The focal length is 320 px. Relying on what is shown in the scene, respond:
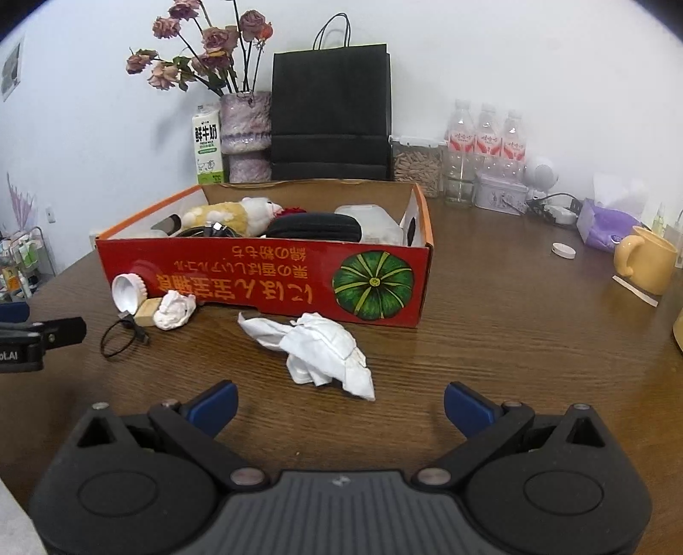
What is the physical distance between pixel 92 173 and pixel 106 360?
3.862 ft

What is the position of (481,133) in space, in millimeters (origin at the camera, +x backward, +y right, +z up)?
(-572, 303, 382)

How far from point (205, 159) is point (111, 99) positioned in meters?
0.589

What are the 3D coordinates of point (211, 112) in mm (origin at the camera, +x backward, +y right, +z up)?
(-622, -322, 480)

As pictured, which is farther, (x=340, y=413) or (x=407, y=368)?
(x=407, y=368)

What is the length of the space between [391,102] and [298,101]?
21.6 cm

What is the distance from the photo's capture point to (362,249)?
216 millimetres

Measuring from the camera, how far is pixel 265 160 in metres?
0.677

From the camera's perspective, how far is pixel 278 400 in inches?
7.60

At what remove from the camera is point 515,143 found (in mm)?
556

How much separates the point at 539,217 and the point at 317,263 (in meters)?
0.575

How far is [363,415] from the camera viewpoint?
183mm

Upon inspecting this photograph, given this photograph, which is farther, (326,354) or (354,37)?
(354,37)

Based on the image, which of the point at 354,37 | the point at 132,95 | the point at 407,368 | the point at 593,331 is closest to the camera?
the point at 407,368

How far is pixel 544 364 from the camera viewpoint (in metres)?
0.212

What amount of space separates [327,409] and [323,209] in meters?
0.318

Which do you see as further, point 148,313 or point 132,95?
point 132,95

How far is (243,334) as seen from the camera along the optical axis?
0.247 metres

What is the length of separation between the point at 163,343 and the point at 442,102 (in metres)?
0.716

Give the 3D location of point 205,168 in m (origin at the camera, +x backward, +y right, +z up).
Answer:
(-0.693, -0.347, 0.352)

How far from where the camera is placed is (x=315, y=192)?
0.423 metres

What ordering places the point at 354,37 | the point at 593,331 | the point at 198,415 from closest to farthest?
the point at 198,415, the point at 593,331, the point at 354,37

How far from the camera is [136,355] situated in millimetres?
221
